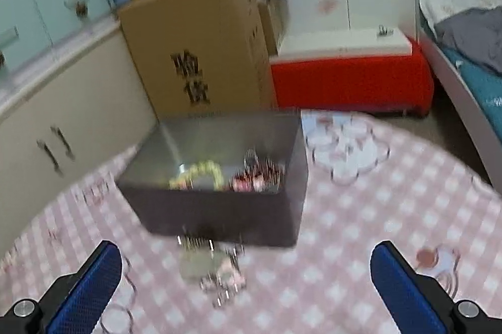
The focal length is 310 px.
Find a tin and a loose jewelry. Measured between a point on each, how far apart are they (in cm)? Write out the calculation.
Tin: at (221, 196), depth ≈ 21.2 cm
Loose jewelry: at (213, 270), depth ≈ 23.1 cm
Offset in the image plane ≈ 6.2 cm
Depth offset = 23.1 - 21.2 = 1.9 cm
Total distance = √(offset in the image plane² + depth offset²) = √(6.2² + 1.9²) = 6.5 cm
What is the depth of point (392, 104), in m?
1.371
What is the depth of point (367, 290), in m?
0.191
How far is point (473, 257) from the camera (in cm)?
18.0
